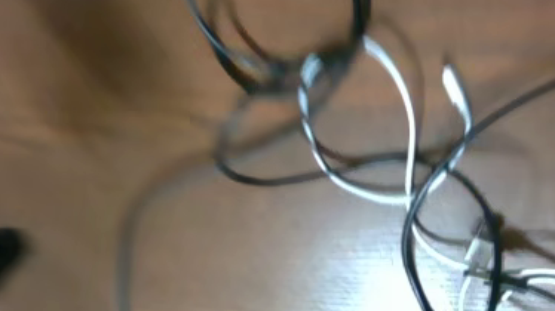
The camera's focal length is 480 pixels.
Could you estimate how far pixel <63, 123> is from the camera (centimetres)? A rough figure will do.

The depth is 42 centimetres.

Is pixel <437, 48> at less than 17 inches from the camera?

Yes.

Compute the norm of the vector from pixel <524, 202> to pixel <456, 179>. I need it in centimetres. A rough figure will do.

My estimate is 4 centimetres.

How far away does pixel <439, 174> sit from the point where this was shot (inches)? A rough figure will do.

It's about 12 inches away.

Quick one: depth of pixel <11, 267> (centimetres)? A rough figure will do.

Its depth is about 28 centimetres.

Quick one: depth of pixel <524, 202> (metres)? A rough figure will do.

About 0.27 metres from the camera.

